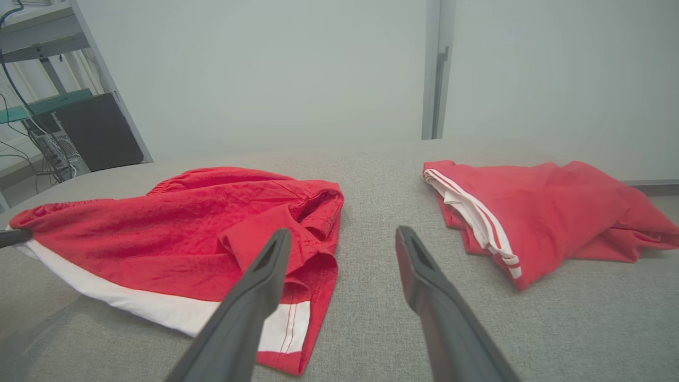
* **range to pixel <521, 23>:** 62.5 centimetres
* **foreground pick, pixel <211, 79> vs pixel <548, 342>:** Pixel <548, 342>
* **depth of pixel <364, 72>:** 72.1 centimetres
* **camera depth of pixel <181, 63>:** 74.4 centimetres
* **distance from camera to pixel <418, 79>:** 71.9 centimetres
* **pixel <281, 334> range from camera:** 20.0 centimetres
